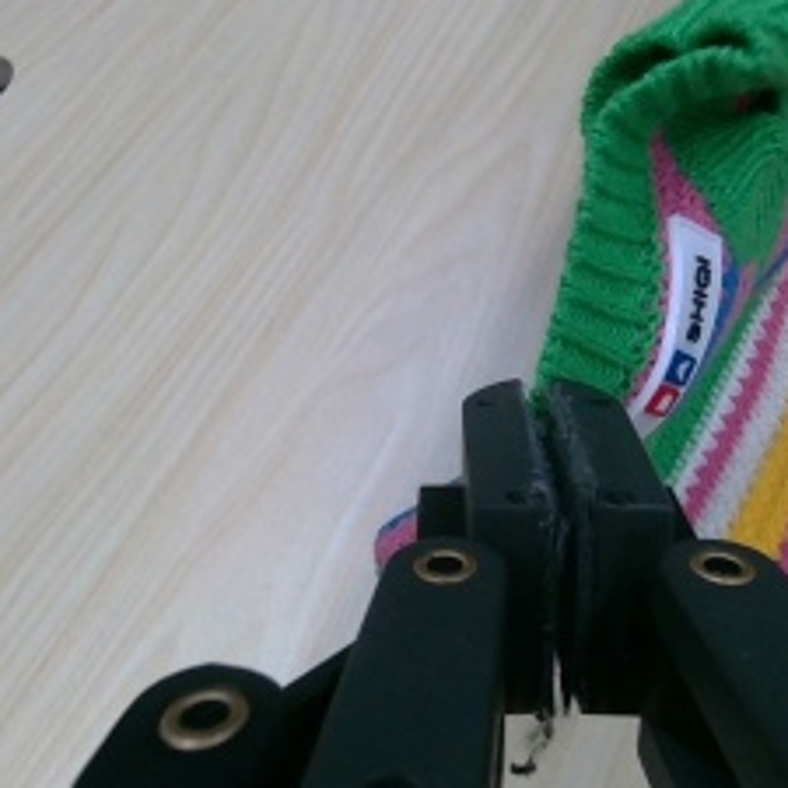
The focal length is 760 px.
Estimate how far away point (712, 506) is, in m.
0.204
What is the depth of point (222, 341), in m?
0.263
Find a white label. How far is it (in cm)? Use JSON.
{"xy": [695, 295], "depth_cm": 11.1}
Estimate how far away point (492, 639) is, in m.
0.063
